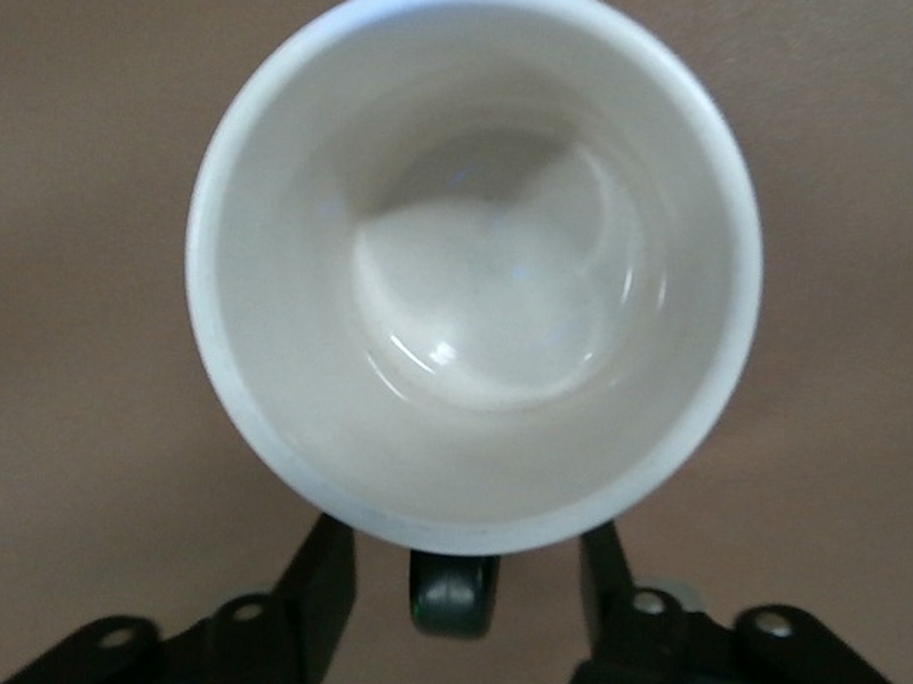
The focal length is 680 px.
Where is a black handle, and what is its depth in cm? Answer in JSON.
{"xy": [453, 596], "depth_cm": 14.2}
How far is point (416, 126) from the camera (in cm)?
16.6
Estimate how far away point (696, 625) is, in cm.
11.5
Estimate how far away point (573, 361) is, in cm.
19.0
